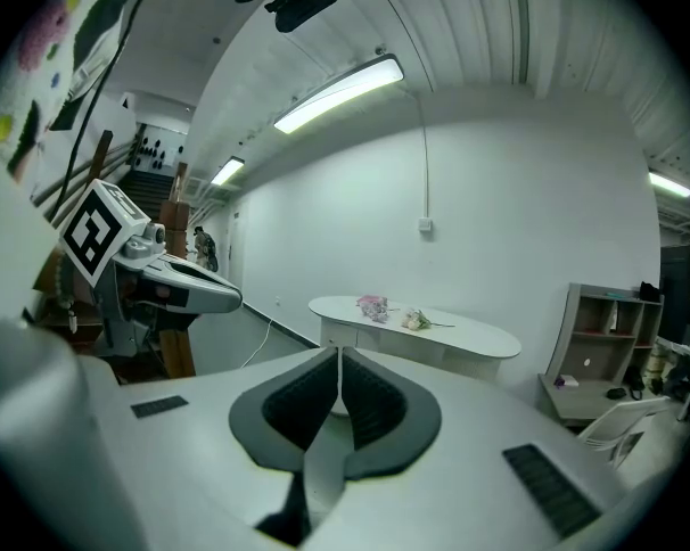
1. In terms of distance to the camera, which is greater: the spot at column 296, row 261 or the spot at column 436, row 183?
spot at column 296, row 261
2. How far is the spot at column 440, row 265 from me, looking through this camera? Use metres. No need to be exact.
1.0
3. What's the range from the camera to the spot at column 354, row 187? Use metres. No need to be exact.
1.4
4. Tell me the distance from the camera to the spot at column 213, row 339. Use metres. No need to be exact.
1.7
